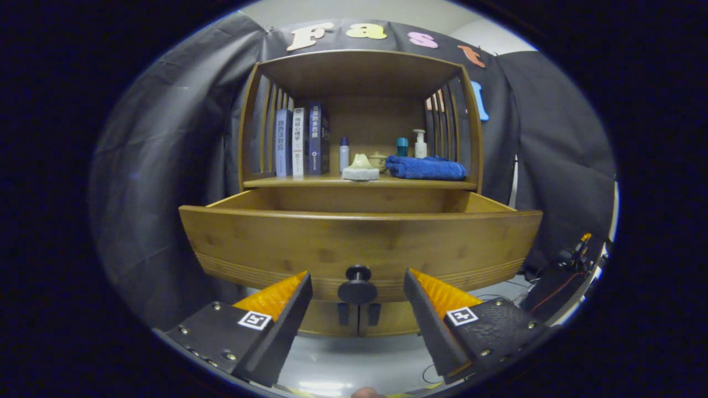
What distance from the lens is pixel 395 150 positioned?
63.9 cm

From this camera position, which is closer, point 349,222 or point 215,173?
point 349,222

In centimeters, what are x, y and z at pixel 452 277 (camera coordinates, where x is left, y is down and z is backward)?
(-10.3, 8.9, -16.4)

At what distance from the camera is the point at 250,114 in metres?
0.33

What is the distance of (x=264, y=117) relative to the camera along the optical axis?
0.42 m

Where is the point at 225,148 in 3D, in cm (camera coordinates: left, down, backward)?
(64.9, -32.4, -67.3)

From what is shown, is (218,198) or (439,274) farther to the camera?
(218,198)

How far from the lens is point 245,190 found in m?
0.35

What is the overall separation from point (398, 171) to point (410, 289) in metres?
0.33

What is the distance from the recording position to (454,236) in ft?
0.50

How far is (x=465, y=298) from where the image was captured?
0.289ft

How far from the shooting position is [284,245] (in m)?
0.16

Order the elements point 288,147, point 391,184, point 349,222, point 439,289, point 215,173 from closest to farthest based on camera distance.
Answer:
point 439,289 < point 349,222 < point 391,184 < point 288,147 < point 215,173

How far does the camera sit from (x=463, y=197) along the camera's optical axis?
13.91 inches

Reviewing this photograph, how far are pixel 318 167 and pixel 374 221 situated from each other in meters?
0.41

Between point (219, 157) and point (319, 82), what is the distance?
0.62m

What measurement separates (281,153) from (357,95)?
38.7 centimetres

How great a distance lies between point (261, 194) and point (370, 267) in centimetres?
31.9

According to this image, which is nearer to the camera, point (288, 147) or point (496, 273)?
point (496, 273)

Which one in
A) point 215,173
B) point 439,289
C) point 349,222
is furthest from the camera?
point 215,173

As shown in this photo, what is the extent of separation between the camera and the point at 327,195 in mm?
411

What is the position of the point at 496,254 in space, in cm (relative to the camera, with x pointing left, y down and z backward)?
(-16.2, 6.4, -15.8)

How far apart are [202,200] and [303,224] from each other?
848 millimetres
